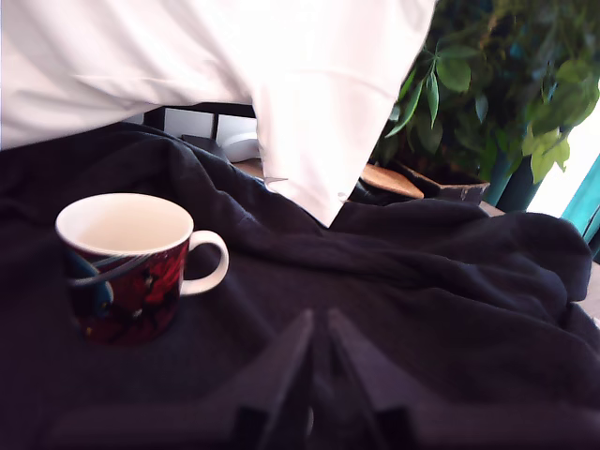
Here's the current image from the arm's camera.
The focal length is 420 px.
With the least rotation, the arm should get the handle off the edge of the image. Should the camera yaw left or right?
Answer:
right
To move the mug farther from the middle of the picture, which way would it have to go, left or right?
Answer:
left
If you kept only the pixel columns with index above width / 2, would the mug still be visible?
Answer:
no
